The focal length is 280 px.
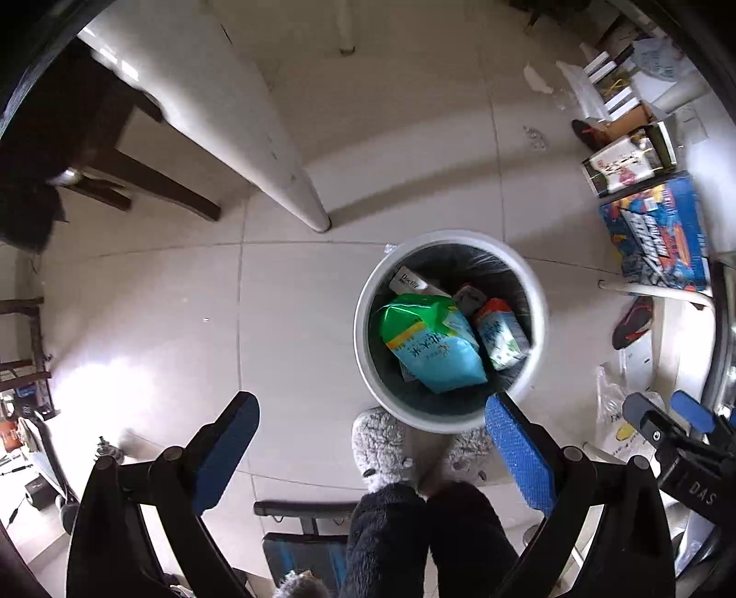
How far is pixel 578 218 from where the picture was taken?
552mm

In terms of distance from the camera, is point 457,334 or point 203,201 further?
point 203,201

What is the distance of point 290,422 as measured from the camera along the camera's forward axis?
604 millimetres

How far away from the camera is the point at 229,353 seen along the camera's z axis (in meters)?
0.601

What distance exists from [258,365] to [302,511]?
40.8 centimetres

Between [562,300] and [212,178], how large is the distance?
92.8cm

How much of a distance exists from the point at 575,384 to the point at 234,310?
879mm

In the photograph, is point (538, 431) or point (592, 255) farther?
point (592, 255)

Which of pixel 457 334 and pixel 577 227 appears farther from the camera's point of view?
pixel 577 227

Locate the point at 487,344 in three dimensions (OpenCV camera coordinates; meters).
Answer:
(0.164, 0.043, 0.361)

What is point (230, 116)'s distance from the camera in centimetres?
14.1

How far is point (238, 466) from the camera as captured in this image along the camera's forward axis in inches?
24.27

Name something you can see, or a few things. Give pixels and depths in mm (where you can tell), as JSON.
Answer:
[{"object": "white table leg", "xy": [275, 152], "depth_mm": 217}, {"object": "round white trash bin", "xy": [538, 294], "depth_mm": 308}, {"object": "small carton", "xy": [501, 335], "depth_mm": 339}, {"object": "white box", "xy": [409, 280], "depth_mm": 341}, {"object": "blue-green bag", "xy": [432, 345], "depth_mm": 348}, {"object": "shoe", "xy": [634, 322]}]

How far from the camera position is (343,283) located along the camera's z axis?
0.582m

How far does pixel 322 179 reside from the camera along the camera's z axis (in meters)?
0.573

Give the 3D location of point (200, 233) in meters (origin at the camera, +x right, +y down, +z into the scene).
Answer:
(-0.416, -0.196, 0.586)

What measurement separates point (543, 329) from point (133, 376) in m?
1.006

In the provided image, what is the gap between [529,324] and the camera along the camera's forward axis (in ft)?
1.096
